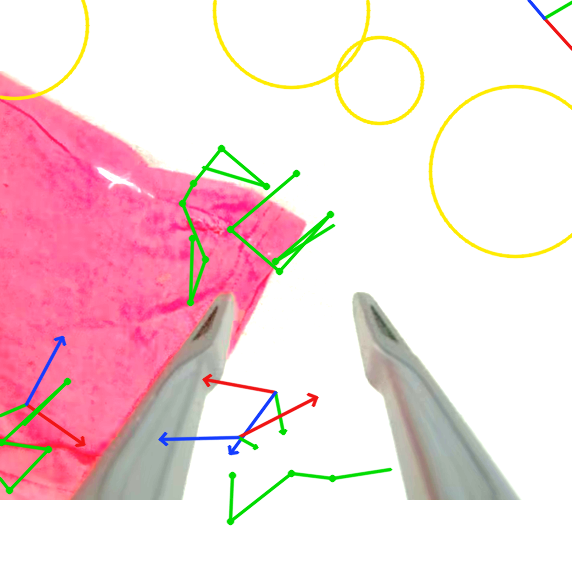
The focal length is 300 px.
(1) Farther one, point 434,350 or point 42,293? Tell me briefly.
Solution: It's point 434,350.
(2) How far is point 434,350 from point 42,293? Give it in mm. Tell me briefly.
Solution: 207 mm or so.
